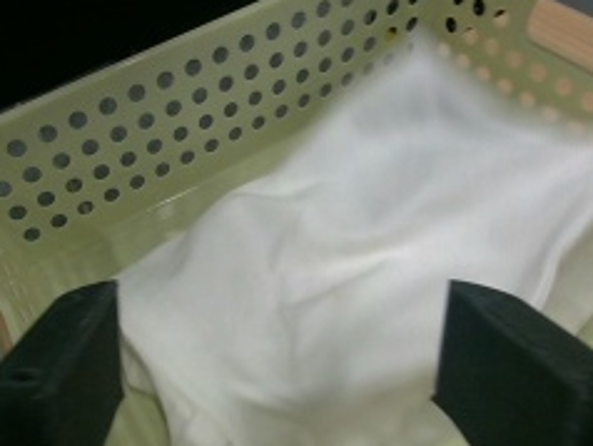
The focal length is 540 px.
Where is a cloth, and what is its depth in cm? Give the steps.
Location: (432, 188)
Endpoints: (172, 441), (563, 130)
Size in the image = sqrt((563 - 172)**2 + (441 - 130)**2) = 500 px
Physical size ~ 21.7 cm
Depth = focal length * physical size / size in the image = 540 * 21.7 / 500 = 23.4 cm
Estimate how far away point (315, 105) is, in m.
0.308
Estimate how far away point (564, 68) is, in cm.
25.3
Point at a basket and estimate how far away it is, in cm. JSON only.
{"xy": [51, 193], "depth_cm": 26.2}
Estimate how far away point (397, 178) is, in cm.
25.3
